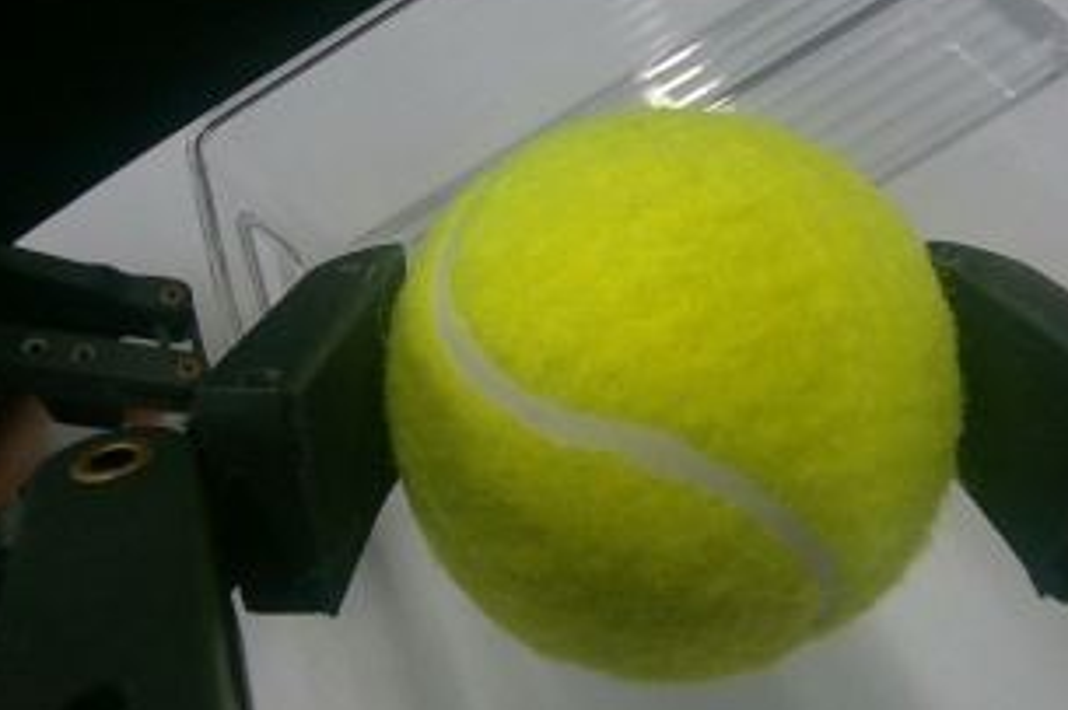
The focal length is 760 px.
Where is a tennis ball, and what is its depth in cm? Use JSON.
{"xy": [674, 372], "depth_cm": 7.0}
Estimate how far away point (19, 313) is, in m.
0.19
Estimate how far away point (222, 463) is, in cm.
7.0
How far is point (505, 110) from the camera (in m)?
0.30
